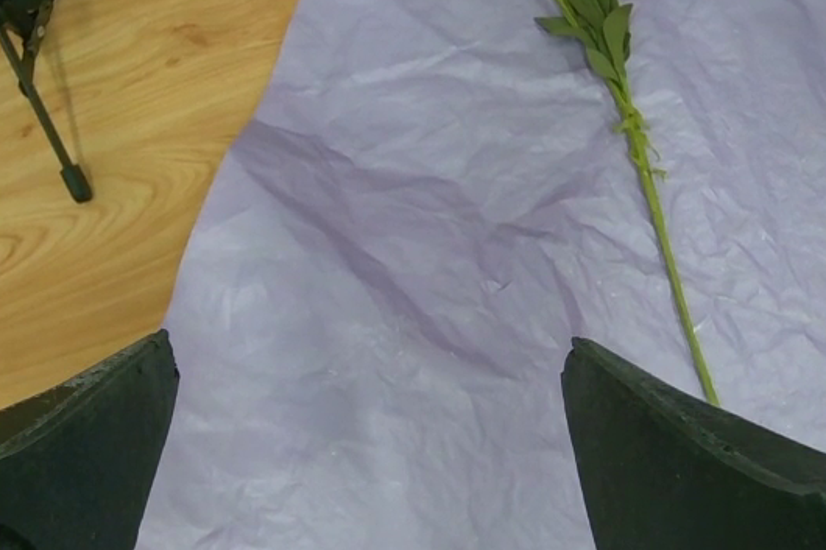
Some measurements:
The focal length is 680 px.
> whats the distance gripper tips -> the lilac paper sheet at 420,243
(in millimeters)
207 mm
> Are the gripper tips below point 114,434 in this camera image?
no
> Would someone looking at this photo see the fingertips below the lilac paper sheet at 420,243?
yes
